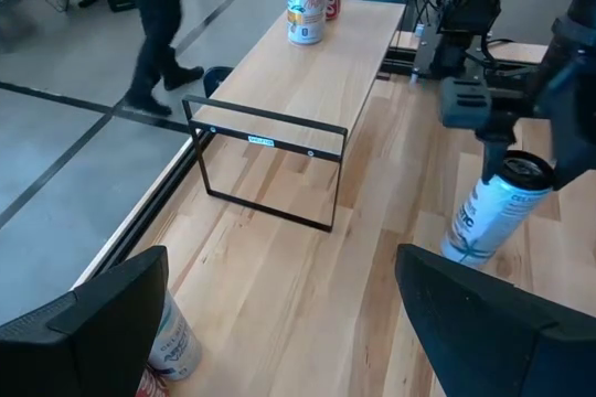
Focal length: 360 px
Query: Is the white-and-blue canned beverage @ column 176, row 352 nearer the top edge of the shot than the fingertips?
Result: no
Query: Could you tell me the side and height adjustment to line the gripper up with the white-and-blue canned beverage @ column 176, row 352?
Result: left by 8.4 centimetres, down by 20.3 centimetres
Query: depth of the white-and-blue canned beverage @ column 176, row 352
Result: ~34.9 centimetres
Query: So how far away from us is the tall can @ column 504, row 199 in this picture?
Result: ~34.5 centimetres
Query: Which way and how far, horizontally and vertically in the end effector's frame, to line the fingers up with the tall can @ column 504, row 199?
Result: right by 23.7 centimetres, down by 6.0 centimetres
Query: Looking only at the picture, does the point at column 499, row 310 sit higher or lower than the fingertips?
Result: lower
